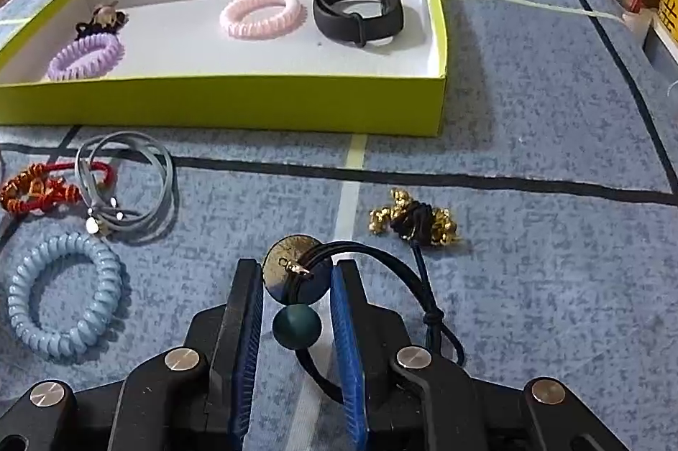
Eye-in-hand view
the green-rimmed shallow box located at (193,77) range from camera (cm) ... 18.6
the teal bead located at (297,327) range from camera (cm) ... 11.3
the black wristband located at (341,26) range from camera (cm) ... 23.4
